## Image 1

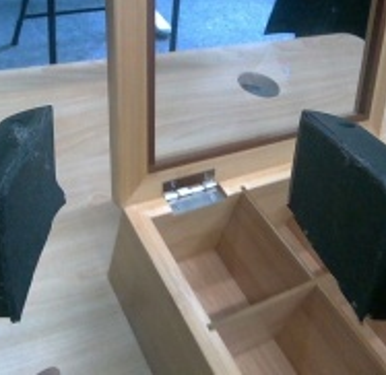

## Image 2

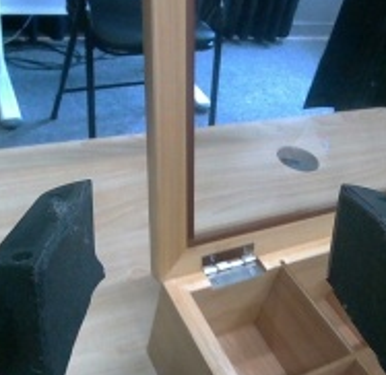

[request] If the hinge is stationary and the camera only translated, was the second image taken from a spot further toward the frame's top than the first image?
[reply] yes
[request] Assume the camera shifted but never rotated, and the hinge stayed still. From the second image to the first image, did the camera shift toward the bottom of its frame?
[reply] yes
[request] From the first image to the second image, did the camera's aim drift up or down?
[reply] up
